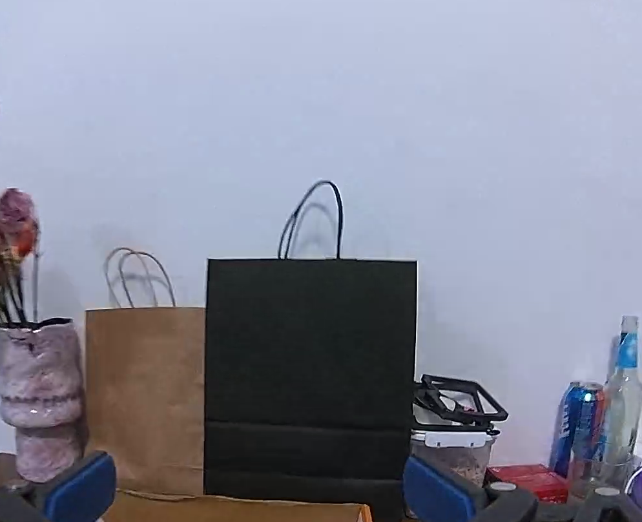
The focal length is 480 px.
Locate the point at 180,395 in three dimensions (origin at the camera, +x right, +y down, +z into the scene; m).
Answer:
(-0.184, 0.175, 0.596)

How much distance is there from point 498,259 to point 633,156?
0.305 m

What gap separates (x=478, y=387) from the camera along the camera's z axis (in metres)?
0.622

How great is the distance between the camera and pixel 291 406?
54.9cm

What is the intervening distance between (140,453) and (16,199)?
1.253ft

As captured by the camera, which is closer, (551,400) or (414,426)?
(414,426)

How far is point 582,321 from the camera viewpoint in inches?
25.13

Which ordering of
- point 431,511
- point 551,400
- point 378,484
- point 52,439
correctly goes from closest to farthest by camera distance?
point 431,511
point 378,484
point 52,439
point 551,400

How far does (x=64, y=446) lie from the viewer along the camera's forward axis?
0.602m

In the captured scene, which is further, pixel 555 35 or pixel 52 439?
pixel 555 35

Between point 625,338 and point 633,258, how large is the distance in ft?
0.425

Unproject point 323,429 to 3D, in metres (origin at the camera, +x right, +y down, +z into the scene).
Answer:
(0.005, 0.198, 0.543)

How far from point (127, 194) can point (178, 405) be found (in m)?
0.329

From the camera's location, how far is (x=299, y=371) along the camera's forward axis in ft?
1.811

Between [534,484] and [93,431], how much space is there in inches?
25.23

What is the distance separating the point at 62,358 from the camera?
60.6 cm

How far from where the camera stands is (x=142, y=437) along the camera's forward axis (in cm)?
59.5

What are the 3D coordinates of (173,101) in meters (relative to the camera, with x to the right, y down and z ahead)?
(-0.218, -0.253, 0.690)

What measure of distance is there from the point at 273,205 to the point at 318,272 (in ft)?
0.525

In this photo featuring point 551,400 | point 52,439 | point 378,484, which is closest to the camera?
point 378,484

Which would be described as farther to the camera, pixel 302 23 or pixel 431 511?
pixel 302 23

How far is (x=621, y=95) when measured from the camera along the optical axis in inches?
25.27

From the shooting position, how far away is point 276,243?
2.205 ft
